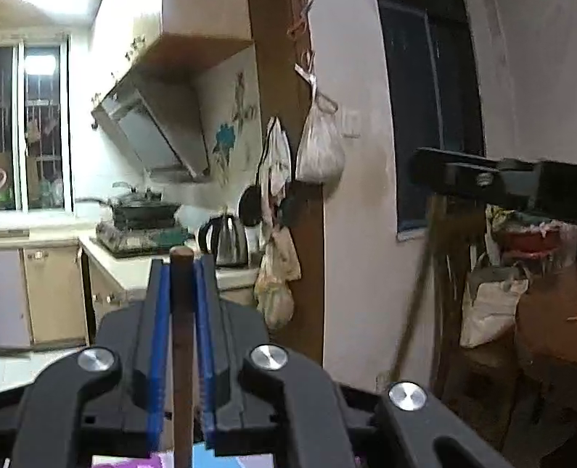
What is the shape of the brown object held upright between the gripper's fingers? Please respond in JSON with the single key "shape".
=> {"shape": "long, thin rod"}
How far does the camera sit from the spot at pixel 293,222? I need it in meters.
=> 1.48 m.
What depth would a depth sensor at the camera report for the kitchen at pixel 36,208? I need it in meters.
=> 2.94 m.
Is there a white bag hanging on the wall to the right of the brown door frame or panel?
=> Yes, a white bag is hanging there.
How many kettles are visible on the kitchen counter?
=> One kettle
